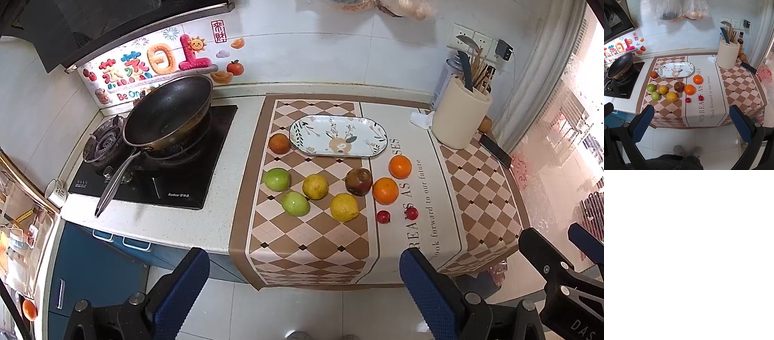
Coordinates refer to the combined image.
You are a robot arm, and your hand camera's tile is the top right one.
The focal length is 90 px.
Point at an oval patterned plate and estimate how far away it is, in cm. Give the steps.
Location: (675, 69)
Endpoints: (657, 71), (694, 69)
Size in the image = √((694 − 657)² + (71 − 69)²) = 37 px
Physical size ≈ 28.2 cm
Distance from the camera = focal length × physical size ÷ size in the image = 90 × 28.2 ÷ 37 = 68.6 cm
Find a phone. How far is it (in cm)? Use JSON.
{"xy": [748, 68], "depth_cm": 64.7}
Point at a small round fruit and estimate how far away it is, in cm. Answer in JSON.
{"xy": [742, 56], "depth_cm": 68.9}
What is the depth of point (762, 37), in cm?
50.6
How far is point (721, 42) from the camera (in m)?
0.543
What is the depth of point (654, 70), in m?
0.701
